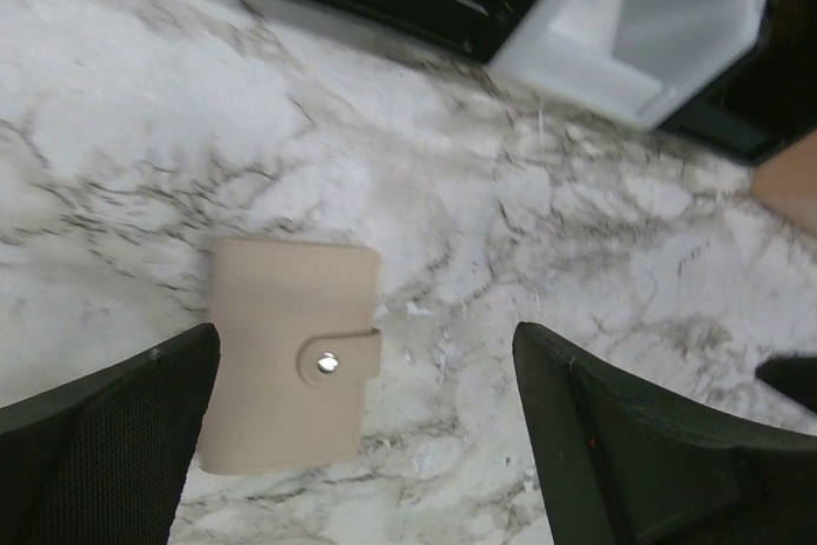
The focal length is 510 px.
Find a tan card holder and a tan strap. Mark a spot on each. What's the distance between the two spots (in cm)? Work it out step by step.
Tan card holder: pixel (293, 288), depth ≈ 23.3 cm
Tan strap: pixel (353, 349), depth ≈ 24.2 cm
Difference in the image plane ≈ 4.0 cm
Depth difference = 24.2 - 23.3 = 0.9 cm
Straight-line distance = √(difference in the image plane² + depth difference²) = √(4.0² + 0.9²) = 4.1 cm
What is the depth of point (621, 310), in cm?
35.7
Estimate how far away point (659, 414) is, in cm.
7.9
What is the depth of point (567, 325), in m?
0.33
